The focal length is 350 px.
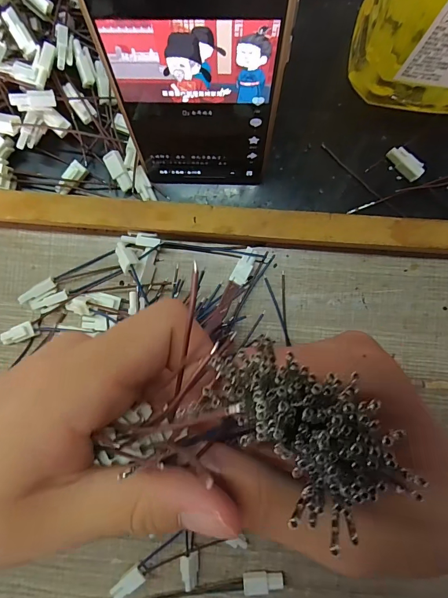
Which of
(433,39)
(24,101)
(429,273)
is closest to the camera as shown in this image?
(433,39)

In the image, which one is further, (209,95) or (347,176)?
(347,176)

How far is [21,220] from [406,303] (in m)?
0.256

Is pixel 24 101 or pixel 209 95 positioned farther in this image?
pixel 24 101

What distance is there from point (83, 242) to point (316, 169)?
6.60 inches

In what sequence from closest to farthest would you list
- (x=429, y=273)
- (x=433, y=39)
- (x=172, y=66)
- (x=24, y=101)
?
(x=172, y=66)
(x=433, y=39)
(x=24, y=101)
(x=429, y=273)

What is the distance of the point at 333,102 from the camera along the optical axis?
241 millimetres

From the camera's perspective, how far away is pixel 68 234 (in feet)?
0.787

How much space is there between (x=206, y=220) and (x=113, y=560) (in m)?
0.236

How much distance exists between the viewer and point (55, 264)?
0.239 m

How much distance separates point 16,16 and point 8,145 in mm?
75

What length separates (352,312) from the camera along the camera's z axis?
0.236 metres

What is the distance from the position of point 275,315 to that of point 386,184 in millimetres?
118

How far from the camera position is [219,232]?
0.721ft

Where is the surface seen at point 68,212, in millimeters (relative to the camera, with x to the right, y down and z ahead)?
(-99, -55, 222)

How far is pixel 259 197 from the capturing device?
242 mm

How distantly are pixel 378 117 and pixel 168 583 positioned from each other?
345mm

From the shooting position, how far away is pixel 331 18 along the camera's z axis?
243 mm

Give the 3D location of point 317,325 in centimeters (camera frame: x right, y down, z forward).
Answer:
(6.3, 1.8, 23.7)

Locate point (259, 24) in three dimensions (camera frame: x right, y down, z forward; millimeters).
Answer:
(14, -105, 134)

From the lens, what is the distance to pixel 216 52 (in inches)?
5.74

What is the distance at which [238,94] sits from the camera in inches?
6.56
